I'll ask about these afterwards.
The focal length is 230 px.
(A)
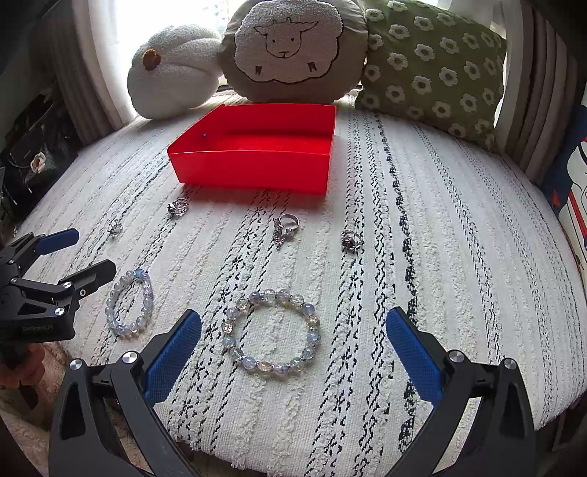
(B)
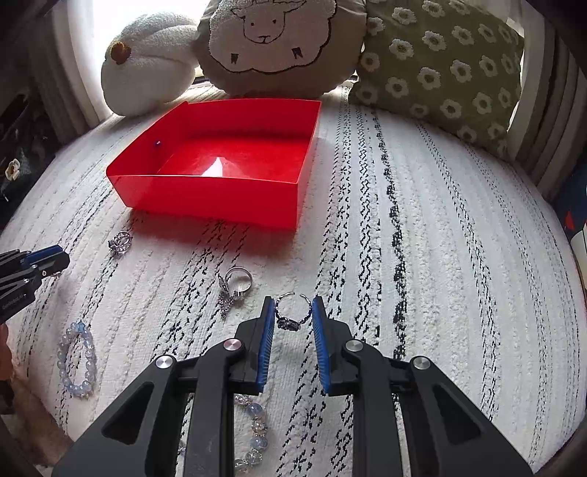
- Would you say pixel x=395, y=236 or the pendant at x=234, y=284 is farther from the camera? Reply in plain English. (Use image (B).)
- Depth comparison of pixel x=395, y=236 and the pendant at x=234, y=284: the farther is pixel x=395, y=236.
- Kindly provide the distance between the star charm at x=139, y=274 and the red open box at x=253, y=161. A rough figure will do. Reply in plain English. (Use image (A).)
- The estimated distance from the red open box at x=253, y=161 to the star charm at x=139, y=274 is 17 cm.
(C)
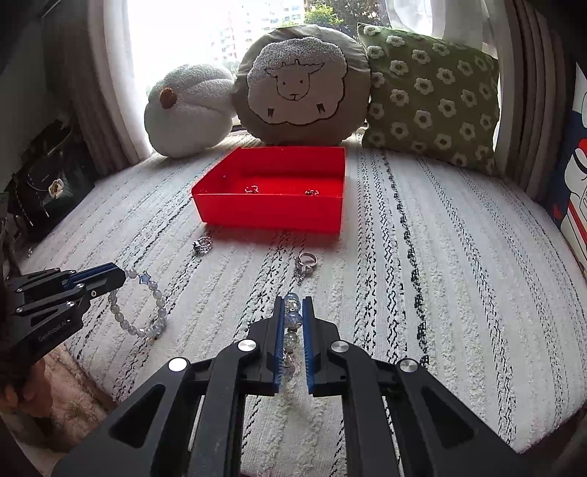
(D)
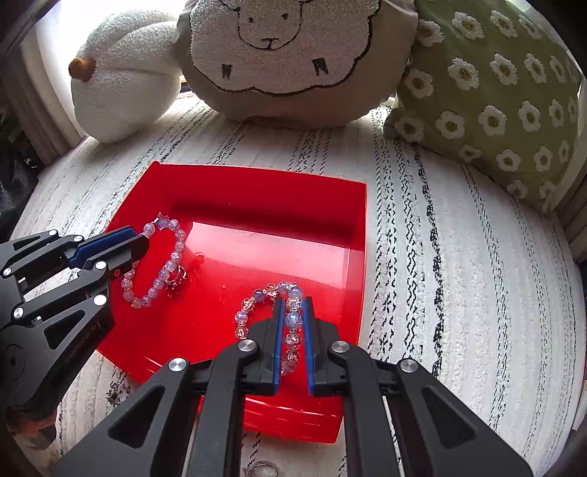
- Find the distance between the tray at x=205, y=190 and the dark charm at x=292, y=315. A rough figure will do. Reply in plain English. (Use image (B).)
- The tray at x=205, y=190 and the dark charm at x=292, y=315 are 11 cm apart.
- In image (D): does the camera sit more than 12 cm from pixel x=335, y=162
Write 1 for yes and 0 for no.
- 1
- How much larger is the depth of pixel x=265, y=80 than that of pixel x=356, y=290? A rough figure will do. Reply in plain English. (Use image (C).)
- The distance from the camera to pixel x=265, y=80 exceeds that to pixel x=356, y=290 by 22 cm.
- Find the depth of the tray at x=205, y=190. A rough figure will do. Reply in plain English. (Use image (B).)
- The range from the camera to the tray at x=205, y=190 is 17 cm.
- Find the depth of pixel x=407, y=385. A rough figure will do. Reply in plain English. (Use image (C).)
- The distance from the camera to pixel x=407, y=385 comes out to 5 cm.
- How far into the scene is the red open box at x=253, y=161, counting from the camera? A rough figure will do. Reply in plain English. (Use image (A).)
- The range from the camera to the red open box at x=253, y=161 is 23 cm.
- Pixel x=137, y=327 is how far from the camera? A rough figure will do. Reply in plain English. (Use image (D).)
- The camera is separated from pixel x=137, y=327 by 16 cm.
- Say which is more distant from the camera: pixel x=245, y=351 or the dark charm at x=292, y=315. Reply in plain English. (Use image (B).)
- Of pixel x=245, y=351 and the dark charm at x=292, y=315, the more remote from the camera is the dark charm at x=292, y=315.
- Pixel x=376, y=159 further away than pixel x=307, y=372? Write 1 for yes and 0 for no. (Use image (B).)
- 1
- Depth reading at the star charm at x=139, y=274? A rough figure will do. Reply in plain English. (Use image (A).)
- The range from the camera to the star charm at x=139, y=274 is 19 cm.
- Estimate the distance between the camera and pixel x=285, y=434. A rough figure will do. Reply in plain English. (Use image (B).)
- Relative to the camera, pixel x=285, y=434 sits at a depth of 10 cm.
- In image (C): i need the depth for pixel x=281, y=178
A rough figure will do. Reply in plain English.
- The distance from the camera to pixel x=281, y=178 is 40 cm.
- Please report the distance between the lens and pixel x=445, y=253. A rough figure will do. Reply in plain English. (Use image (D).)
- Pixel x=445, y=253 has a depth from the camera of 19 cm.
